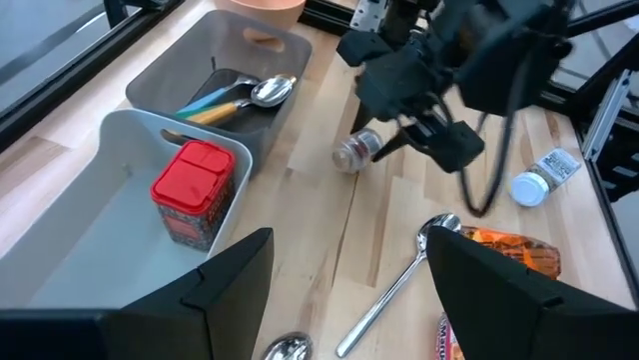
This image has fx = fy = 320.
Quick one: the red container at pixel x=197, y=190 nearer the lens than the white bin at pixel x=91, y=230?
yes
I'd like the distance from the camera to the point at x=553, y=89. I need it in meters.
The point at x=553, y=89 sits about 0.608 m away.
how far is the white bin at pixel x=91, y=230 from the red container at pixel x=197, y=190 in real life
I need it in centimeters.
About 13.0 cm.
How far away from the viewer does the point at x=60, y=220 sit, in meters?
The camera is 0.262 m from the point at x=60, y=220.
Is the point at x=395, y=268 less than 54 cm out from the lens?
yes
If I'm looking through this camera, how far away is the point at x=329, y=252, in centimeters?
About 34.1 cm.
